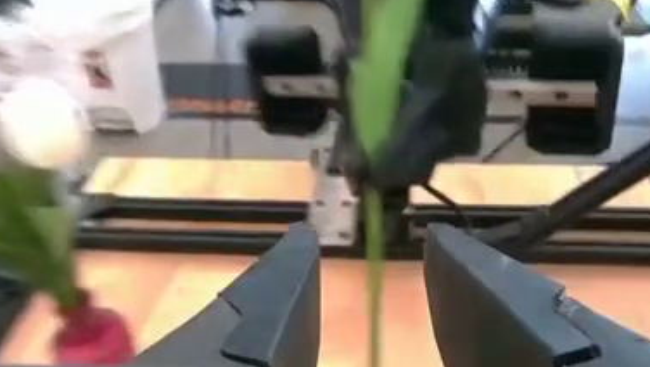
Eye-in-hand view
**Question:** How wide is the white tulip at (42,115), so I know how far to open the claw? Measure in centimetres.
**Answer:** My estimate is 4.6 cm.

